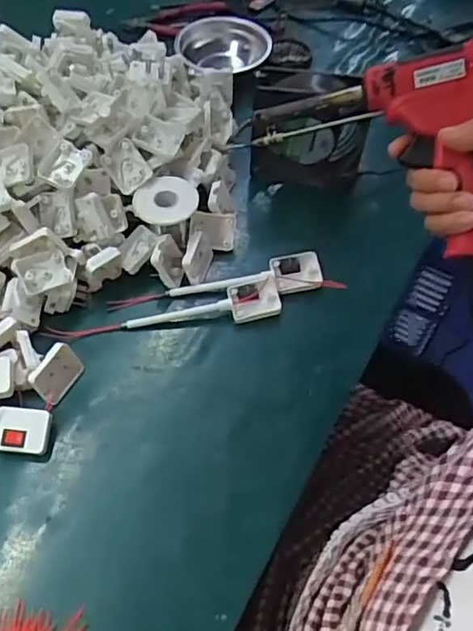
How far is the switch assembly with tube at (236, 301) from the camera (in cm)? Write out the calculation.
Edge pixels: (50, 337), (276, 282)
Actual size ≈ 22.7 cm
Size in pixels = √((276 - 50)² + (337 - 282)²) = 233 px
Focal length ≈ 570 px
Distance = focal length · actual size / size in pixels = 570 · 22.7 / 233 = 55.5 cm
